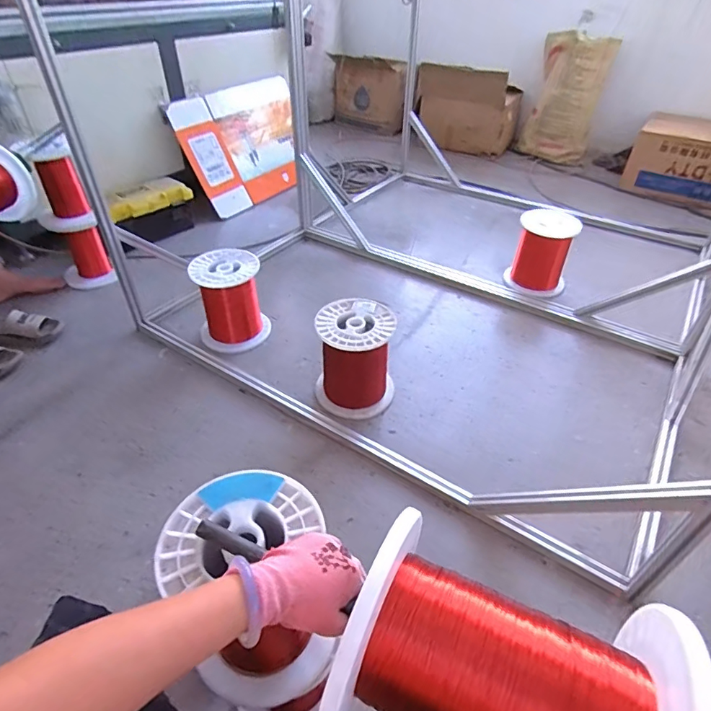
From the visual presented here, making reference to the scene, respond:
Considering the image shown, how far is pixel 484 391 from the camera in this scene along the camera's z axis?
126.9 centimetres

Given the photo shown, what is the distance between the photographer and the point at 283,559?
1.395 feet

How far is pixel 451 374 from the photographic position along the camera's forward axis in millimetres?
1320

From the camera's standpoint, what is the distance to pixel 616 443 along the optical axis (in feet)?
3.717

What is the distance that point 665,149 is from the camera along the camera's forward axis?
213.1 cm

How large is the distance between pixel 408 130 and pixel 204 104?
3.118 ft

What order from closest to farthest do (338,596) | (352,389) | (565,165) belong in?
(338,596) → (352,389) → (565,165)

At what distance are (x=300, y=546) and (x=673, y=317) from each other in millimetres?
1476

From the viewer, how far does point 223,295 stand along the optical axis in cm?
128.2

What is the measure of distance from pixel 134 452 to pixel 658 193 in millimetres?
2550

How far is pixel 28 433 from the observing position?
3.806ft

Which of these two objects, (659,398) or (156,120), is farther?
(156,120)

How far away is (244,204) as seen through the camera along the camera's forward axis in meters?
2.115

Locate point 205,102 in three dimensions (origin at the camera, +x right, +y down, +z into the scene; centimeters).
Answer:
(-63.1, -106.7, 196.1)

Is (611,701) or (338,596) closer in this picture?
(611,701)

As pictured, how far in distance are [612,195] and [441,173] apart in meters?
0.922

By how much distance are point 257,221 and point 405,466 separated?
4.641ft

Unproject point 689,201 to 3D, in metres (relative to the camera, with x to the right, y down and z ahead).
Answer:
(1.585, -0.731, 2.208)

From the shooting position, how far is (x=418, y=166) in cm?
234.4

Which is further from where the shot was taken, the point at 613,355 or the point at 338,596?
the point at 613,355

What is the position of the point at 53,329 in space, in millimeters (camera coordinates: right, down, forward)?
(-915, -77, 1405)

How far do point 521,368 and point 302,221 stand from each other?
3.512ft

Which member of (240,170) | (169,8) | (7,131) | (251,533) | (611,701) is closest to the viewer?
(611,701)
